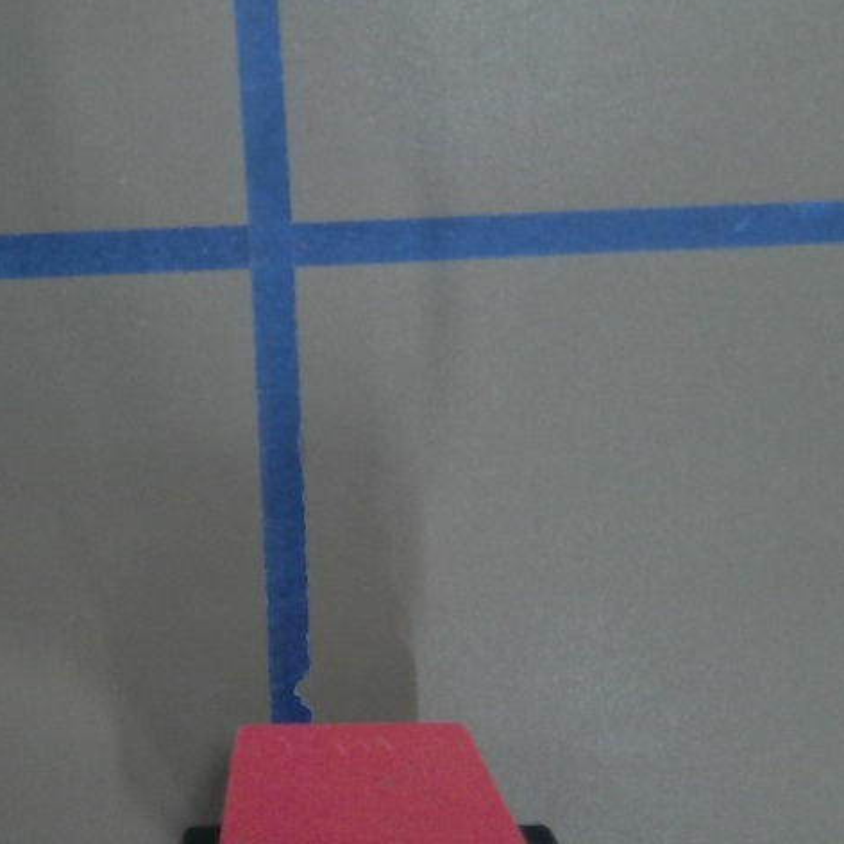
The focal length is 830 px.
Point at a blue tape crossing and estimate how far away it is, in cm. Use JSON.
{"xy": [261, 247], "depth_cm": 19.2}
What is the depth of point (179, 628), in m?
0.20
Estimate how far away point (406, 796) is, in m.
0.14
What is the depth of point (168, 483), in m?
0.20
